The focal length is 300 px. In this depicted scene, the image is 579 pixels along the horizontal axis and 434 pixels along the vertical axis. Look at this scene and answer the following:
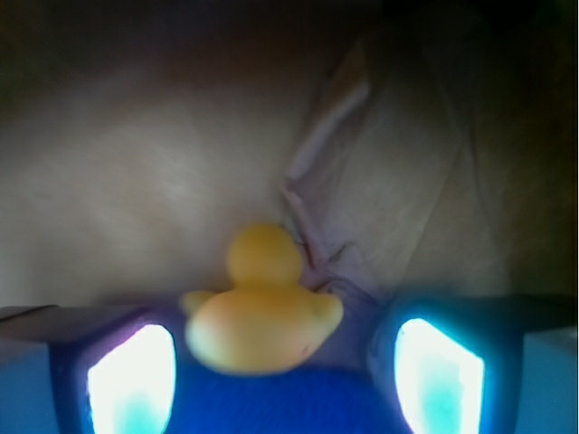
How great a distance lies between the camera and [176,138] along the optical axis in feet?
0.280

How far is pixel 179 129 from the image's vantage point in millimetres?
85

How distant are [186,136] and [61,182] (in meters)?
0.041

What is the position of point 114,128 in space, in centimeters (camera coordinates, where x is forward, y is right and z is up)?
(8.7, -4.8, 2.8)

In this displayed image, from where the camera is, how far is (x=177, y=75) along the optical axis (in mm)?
83

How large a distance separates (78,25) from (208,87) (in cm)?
4.4

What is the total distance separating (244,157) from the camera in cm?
8.2

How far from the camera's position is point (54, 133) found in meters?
0.086

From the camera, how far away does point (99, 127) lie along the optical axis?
0.086 m

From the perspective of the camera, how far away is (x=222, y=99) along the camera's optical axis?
0.084 meters

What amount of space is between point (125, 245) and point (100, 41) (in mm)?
60

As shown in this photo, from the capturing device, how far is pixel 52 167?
0.087 m

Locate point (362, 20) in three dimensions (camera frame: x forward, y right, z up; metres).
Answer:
(0.076, 0.023, 0.054)

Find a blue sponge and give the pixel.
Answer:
(281, 401)

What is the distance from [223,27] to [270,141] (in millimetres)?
34
